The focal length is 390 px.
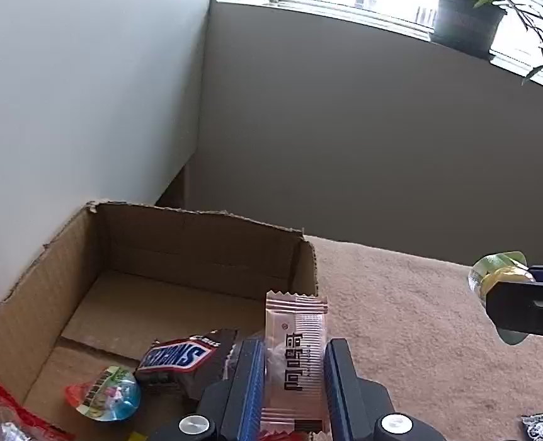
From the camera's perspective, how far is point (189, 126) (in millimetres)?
732

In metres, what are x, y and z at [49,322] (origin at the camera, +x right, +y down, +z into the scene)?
(-0.146, 0.063, 0.216)

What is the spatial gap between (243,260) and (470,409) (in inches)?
7.77

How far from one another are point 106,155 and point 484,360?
442 millimetres

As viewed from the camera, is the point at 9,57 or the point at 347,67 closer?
the point at 9,57

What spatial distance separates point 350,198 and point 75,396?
28.35 inches

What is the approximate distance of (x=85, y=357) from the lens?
0.719 feet

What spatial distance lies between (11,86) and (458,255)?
0.925m

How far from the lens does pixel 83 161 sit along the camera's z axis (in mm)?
375

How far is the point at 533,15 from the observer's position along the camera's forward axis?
52.4cm

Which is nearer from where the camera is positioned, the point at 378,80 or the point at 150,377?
the point at 150,377

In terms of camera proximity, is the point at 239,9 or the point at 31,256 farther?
the point at 239,9

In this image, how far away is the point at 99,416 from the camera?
0.552 ft

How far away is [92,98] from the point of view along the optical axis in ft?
1.188

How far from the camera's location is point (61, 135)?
0.321m

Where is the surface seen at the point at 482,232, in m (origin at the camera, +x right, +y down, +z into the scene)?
(0.499, 0.022, 0.821)

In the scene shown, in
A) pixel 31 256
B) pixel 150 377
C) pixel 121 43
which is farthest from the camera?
pixel 121 43

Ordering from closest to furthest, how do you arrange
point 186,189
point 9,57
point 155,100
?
point 9,57 → point 155,100 → point 186,189

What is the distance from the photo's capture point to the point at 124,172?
1.584ft

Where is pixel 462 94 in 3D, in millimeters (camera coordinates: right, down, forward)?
(372, -256, 674)

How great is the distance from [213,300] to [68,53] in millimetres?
258

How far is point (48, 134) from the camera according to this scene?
0.301 metres

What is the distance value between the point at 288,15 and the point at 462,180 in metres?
0.496
